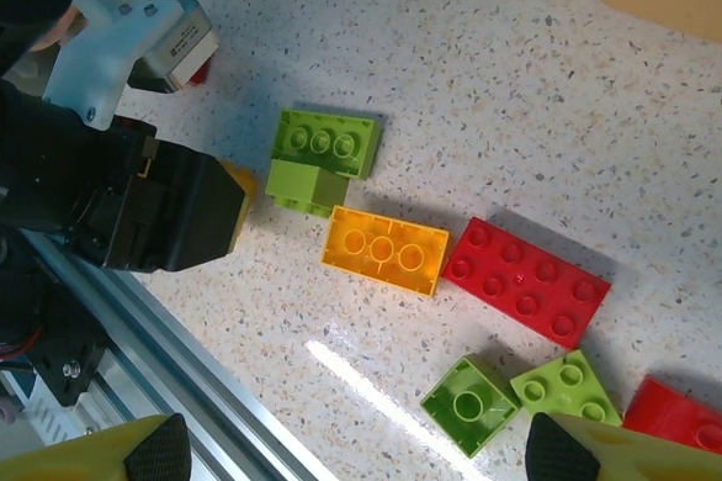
With respect to the gripper's fingertips, which is farther: the green brick at pixel <324, 143> or the orange brick at pixel <386, 249>? Format: JSON
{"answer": "green brick"}
Direction to move the red brick at pixel <527, 281> so it's aligned with the gripper (right/left, image frame)? Format: JSON
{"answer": "left"}
As seen in the frame, should the green brick at pixel <324, 143> be carried up or down to reach the red brick at pixel <527, 281>? Format: JSON
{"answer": "down"}
